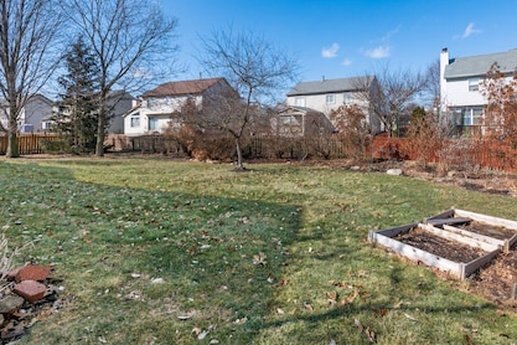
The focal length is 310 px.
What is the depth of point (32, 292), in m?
2.882
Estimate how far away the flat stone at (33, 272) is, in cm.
318.2
